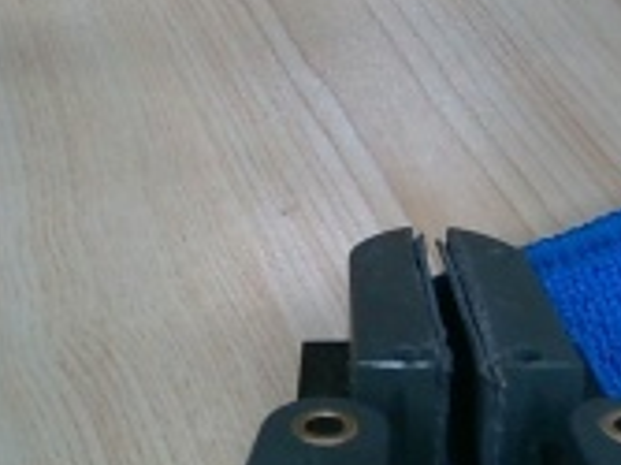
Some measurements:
**Question:** Taking the spot at <332, 377> as the reference, how far behind it is the spot at <221, 154> in depth?
[A] 303 mm
[B] 602 mm
[C] 77 mm
[D] 153 mm
**Answer:** [C]

**Question:** Of the spot at <232, 79> and the spot at <46, 332>, is the latter farther from the camera?
[A] No
[B] Yes
**Answer:** [A]

**Question:** If you measured from the camera, how much farther would the spot at <265, 161> be than the spot at <273, 463>?
[A] 98 mm
[B] 209 mm
**Answer:** [A]

**Question:** From the spot at <221, 154>, how far is the spot at <332, 377>?
[A] 29 mm
[B] 60 mm
[C] 42 mm
[D] 86 mm
**Answer:** [D]

**Question:** How far into the scene is the spot at <541, 161>, counting from the camera?
[A] 105 mm
[B] 156 mm
**Answer:** [B]

**Question:** Checking: how far is the spot at <232, 79> from the spot at <265, 161>?
[A] 98 mm
[B] 199 mm
[C] 24 mm
[D] 48 mm
**Answer:** [C]

